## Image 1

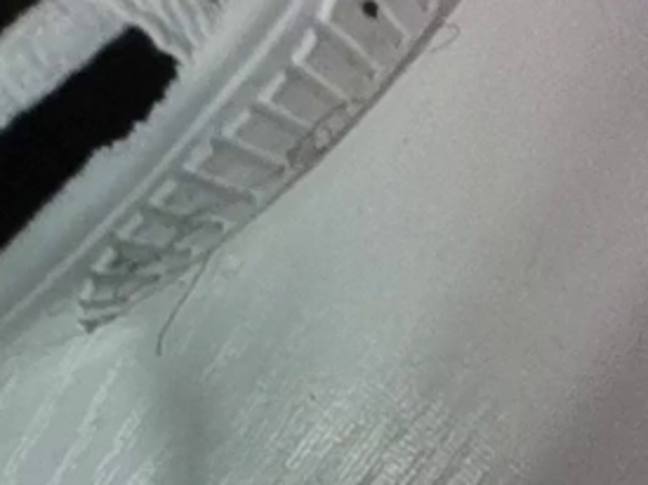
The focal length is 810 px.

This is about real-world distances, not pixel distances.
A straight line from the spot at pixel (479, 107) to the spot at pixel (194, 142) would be 3.8 cm long.
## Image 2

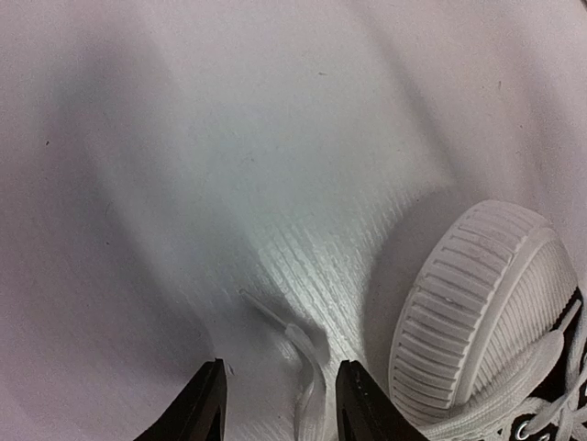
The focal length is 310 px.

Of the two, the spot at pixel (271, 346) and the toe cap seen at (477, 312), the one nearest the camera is the toe cap seen at (477, 312).
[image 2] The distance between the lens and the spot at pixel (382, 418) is 6.0 cm.
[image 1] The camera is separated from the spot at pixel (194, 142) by 7.1 cm.
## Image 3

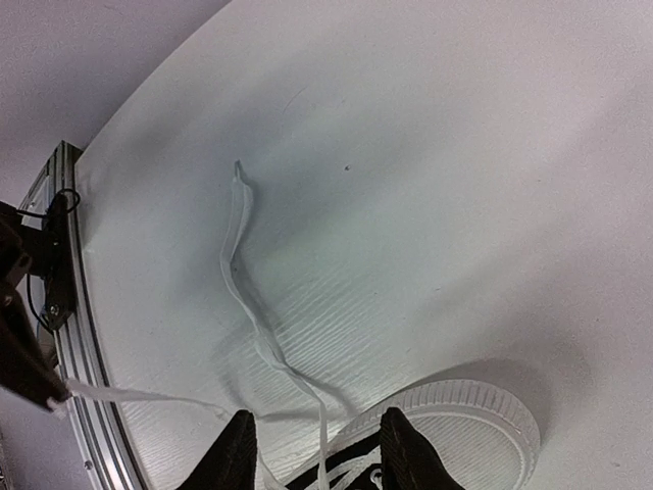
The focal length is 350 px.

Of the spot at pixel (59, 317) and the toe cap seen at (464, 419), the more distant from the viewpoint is the spot at pixel (59, 317).
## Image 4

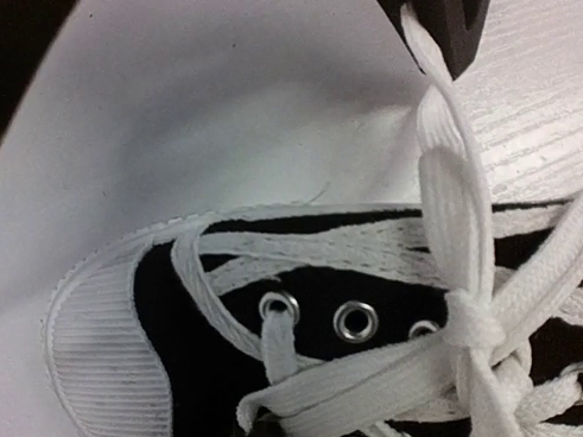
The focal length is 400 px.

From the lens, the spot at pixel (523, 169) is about 11.6 cm away.
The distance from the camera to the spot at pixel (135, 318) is 9.2 cm.
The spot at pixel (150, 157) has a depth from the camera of 13.9 cm.
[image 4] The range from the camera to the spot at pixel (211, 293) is 8.3 cm.
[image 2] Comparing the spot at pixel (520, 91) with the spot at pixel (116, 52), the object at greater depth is the spot at pixel (520, 91).
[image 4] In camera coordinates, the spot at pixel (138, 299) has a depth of 9.2 cm.
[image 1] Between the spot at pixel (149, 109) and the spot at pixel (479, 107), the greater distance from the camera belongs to the spot at pixel (479, 107).
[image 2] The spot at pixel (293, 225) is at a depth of 9.9 cm.
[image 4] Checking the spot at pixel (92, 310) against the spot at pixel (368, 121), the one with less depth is the spot at pixel (92, 310).
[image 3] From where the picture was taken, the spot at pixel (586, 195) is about 18.1 cm away.
